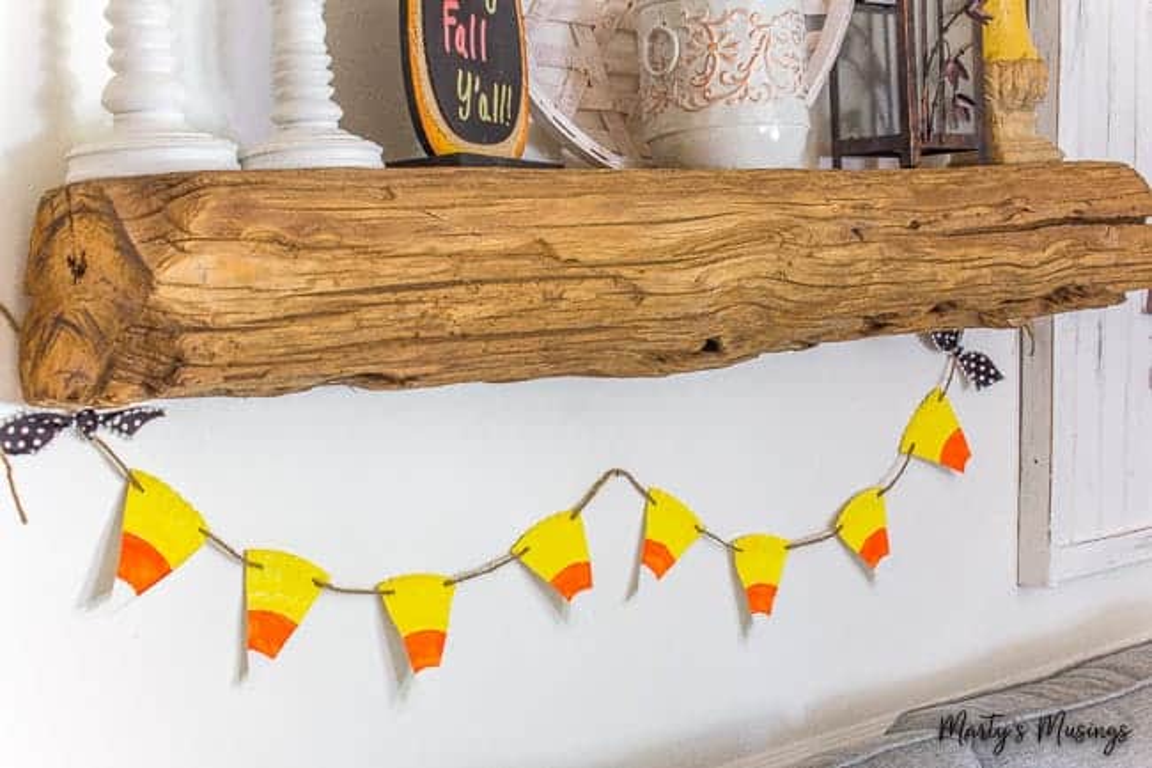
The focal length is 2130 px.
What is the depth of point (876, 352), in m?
3.109
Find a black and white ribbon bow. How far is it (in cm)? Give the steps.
Position in the image: (966, 359)
Opposite edges: (934, 332), (995, 382)
Apparent size = √((995 - 934)² + (382 - 332)²) = 79 px
True size ≈ 11.8 cm
Distance from the camera = focal length · true size / apparent size = 2130 · 11.8 / 79 = 318.2 cm
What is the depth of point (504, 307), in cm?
231.0
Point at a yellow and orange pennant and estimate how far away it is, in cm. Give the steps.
Position in the image: (156, 532)
Opposite edges: (146, 591), (162, 481)
Apparent size = √((162 - 146)² + (591 - 481)²) = 111 px
True size ≈ 12.7 cm
Distance from the camera = focal length · true size / apparent size = 2130 · 12.7 / 111 = 243.7 cm
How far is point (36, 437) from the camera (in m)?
2.354
